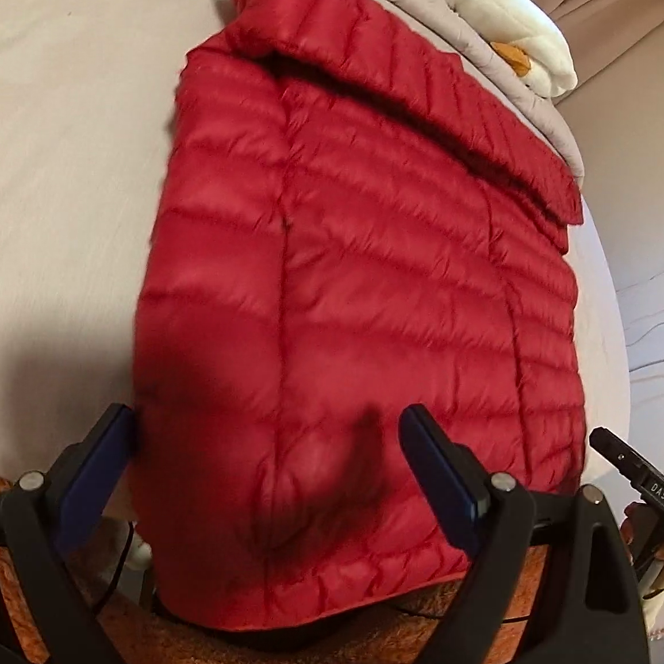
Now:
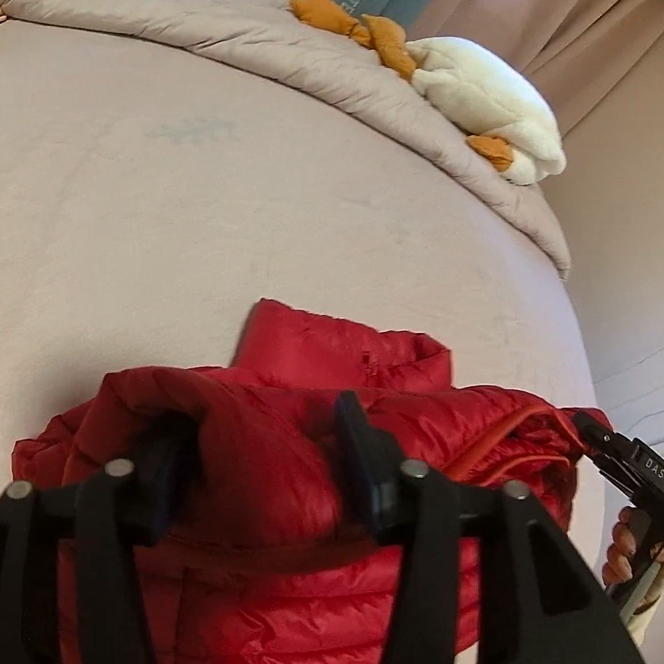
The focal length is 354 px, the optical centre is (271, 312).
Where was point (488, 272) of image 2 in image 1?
hidden
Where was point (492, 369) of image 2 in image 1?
hidden
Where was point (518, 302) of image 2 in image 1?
hidden
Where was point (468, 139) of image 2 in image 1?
[490, 44]
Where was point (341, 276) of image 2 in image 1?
hidden
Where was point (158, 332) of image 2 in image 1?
hidden
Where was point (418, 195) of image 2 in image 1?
hidden
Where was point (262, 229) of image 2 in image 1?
hidden
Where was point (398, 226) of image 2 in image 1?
hidden
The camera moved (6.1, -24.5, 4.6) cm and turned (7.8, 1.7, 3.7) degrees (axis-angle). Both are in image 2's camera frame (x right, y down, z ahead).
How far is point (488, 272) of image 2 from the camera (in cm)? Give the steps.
Match in image 1: hidden, so can't triangulate
Depth ≈ 49.7 cm
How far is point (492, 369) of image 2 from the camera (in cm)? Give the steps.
Match in image 1: hidden, so can't triangulate
Depth ≈ 38.7 cm
